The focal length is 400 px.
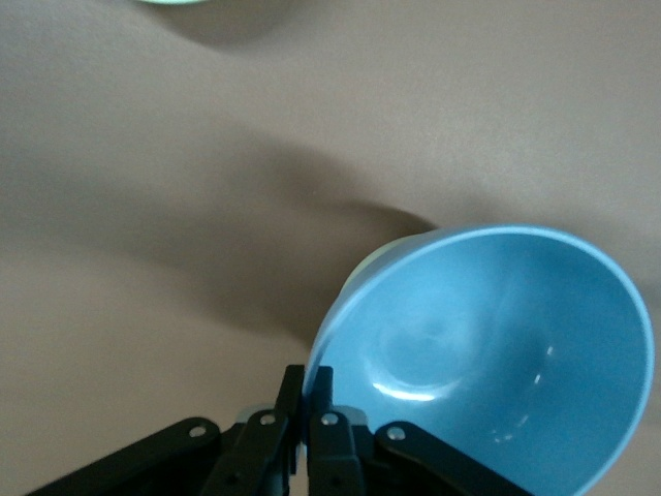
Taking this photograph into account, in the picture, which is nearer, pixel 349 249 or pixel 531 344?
pixel 531 344

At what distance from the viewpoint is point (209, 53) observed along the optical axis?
9.23 inches

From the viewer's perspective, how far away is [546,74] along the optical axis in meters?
0.266

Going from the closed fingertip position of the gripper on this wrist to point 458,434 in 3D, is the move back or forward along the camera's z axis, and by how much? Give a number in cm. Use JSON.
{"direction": "forward", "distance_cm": 2.6}

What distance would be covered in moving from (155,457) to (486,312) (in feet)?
0.477

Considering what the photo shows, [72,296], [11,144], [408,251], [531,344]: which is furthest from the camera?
[72,296]

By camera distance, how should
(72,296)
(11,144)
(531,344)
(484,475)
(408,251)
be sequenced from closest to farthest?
(484,475) → (408,251) → (531,344) → (11,144) → (72,296)

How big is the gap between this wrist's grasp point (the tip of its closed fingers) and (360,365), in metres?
0.035

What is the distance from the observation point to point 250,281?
0.287 metres

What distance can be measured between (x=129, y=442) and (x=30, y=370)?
9.3cm

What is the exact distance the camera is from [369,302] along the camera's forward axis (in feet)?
0.591

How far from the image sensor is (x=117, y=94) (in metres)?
0.236

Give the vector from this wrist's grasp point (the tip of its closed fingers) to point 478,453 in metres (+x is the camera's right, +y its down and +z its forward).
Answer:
(0.078, 0.031, 0.020)

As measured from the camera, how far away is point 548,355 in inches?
6.91

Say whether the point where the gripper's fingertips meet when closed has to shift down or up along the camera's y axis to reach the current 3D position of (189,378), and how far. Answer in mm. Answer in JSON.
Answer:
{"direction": "down", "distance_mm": 35}

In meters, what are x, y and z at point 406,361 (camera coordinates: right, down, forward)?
(0.035, 0.053, 0.195)

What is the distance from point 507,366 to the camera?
0.187m

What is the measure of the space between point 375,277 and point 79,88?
220mm

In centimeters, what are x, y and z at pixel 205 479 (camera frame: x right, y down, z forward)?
(-3.5, 6.2, 10.8)

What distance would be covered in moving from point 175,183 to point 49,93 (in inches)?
3.30

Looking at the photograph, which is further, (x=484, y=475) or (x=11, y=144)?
(x=11, y=144)

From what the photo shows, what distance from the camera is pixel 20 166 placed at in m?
0.242

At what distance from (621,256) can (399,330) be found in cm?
24.6

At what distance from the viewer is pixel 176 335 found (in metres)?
0.294

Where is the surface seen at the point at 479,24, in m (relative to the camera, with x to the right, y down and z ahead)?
(0.092, -0.144, 0.250)

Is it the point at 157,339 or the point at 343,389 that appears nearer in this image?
the point at 343,389

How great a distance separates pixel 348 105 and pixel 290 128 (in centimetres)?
4.0
